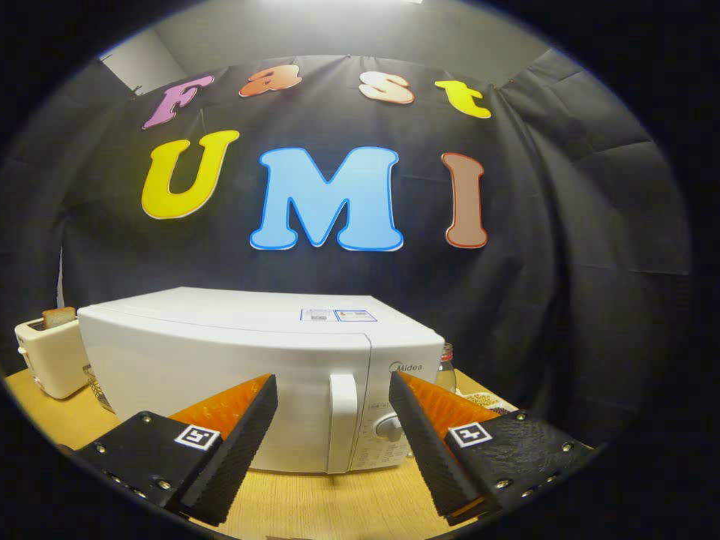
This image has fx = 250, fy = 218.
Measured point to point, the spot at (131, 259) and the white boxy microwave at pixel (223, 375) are 61.5 centimeters apart.
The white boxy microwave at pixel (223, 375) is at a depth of 16.4 centimeters.
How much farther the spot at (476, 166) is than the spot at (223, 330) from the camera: 42.6 centimeters.
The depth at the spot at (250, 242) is 51.3 centimeters.
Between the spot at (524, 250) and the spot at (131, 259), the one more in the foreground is the spot at (131, 259).
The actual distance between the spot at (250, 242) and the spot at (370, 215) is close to 28.1 centimeters.
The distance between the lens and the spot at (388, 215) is 55.0 centimeters.
